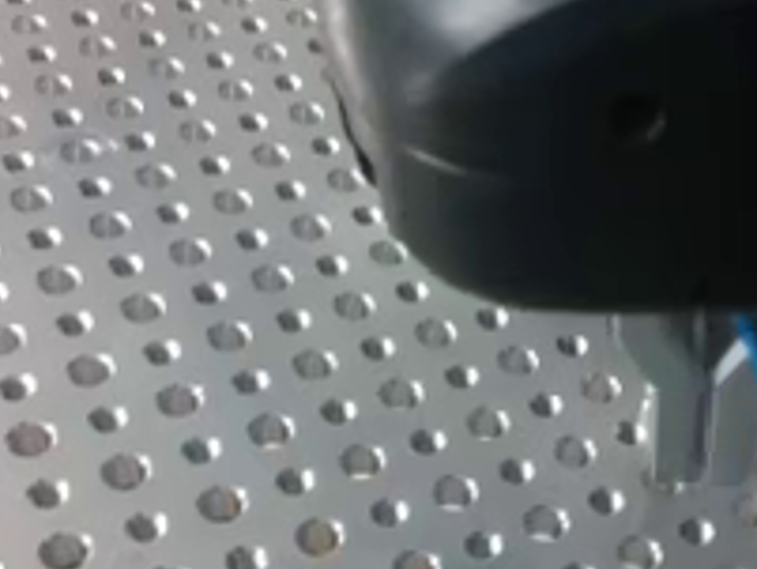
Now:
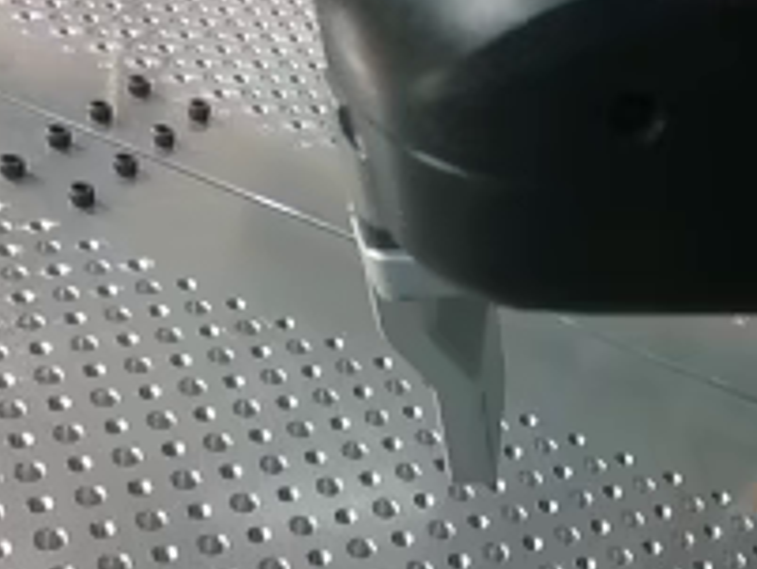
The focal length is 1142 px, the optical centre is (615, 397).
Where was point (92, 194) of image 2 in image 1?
out of view
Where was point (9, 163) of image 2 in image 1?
out of view
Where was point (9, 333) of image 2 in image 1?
out of view
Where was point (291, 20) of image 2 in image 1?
out of view
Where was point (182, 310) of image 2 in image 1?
out of view
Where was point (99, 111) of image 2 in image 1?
out of view
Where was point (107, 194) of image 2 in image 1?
out of view
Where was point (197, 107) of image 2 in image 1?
out of view
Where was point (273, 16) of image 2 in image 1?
out of view
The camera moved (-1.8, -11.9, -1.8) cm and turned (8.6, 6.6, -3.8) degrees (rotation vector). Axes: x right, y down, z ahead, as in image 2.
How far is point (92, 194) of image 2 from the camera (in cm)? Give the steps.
In image 1: out of view, so can't triangulate
Depth: about 45.6 cm
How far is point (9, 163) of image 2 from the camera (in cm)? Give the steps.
In image 1: out of view, so can't triangulate
Depth: about 45.3 cm
